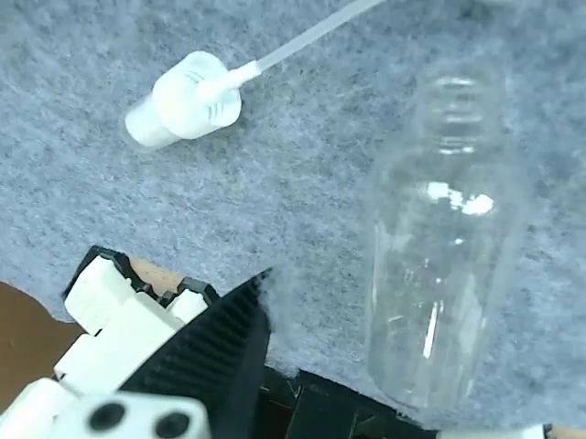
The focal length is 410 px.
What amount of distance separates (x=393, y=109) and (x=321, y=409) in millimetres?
180

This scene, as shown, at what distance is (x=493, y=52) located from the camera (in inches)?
4.06

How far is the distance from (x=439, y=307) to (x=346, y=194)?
2.38 inches

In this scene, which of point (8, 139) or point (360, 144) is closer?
point (360, 144)

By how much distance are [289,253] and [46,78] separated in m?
0.119

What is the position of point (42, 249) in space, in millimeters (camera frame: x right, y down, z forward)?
(-149, 18, 247)

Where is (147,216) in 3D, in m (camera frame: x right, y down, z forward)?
(-0.068, -0.001, 0.194)

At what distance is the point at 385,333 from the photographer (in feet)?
0.607

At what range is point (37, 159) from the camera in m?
0.196

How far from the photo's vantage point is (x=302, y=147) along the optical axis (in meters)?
0.140

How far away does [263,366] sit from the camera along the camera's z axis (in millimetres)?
108

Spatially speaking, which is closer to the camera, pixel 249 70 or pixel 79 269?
pixel 249 70

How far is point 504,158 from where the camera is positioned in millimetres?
119

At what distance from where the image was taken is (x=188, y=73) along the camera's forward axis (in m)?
0.121

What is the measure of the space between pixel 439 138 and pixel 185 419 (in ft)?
0.323

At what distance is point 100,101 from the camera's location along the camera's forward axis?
15.9 cm

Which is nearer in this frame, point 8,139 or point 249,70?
point 249,70

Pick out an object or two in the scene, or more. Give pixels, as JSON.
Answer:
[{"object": "capless clear bottle", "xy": [447, 241]}]
